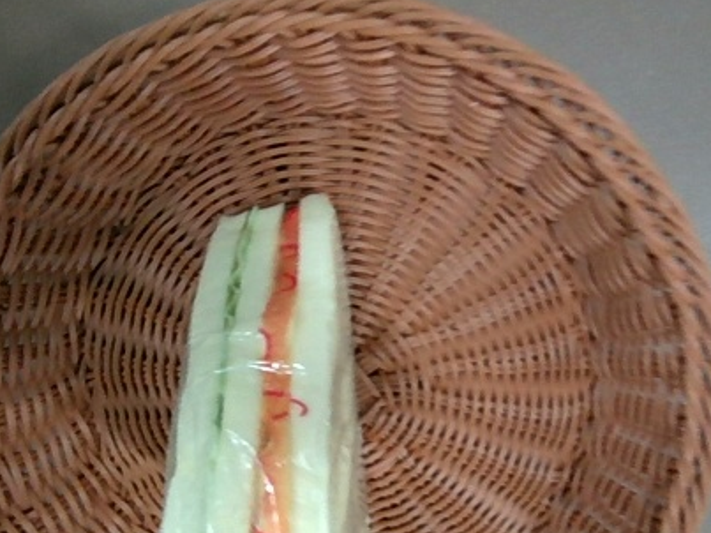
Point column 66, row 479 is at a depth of 29.7 centimeters.
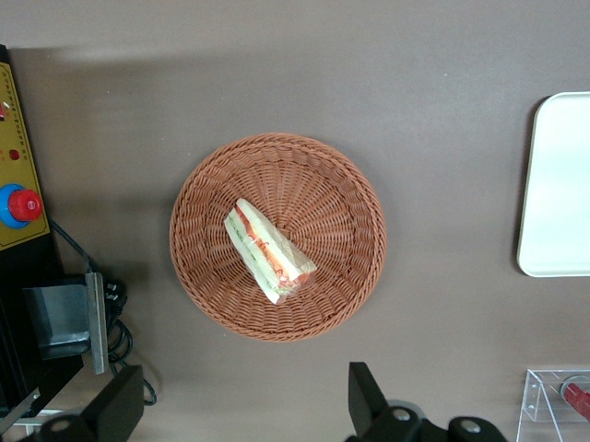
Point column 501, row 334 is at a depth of 57.2 centimeters.
